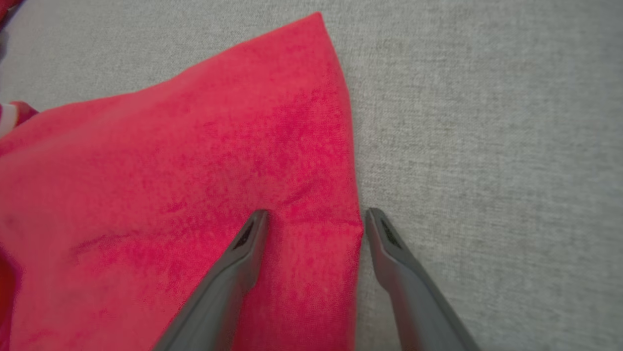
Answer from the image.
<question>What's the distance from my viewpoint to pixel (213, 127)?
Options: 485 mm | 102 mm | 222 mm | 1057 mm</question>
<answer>102 mm</answer>
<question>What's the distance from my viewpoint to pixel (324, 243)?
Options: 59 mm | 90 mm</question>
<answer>90 mm</answer>
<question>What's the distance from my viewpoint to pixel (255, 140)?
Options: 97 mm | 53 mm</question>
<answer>97 mm</answer>
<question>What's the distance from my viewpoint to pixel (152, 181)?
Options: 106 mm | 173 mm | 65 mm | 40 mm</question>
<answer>106 mm</answer>
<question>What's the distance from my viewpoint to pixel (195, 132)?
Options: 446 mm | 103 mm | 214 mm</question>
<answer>103 mm</answer>
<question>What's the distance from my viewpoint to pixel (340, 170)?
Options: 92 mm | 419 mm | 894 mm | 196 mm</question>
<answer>92 mm</answer>
